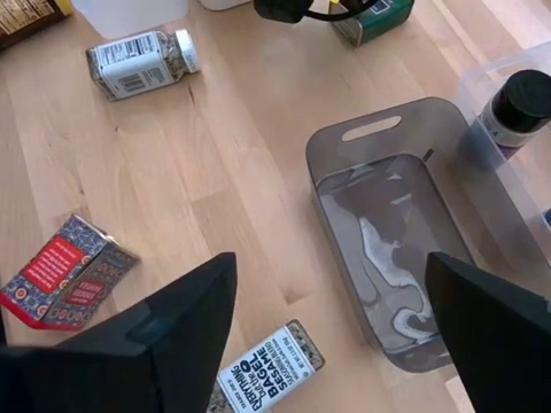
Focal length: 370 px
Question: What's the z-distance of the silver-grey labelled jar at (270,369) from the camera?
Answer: I'd say 11 inches.

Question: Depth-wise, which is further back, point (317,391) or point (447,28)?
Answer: Point (447,28) is deeper.

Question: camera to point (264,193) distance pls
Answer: Roughly 15 inches.

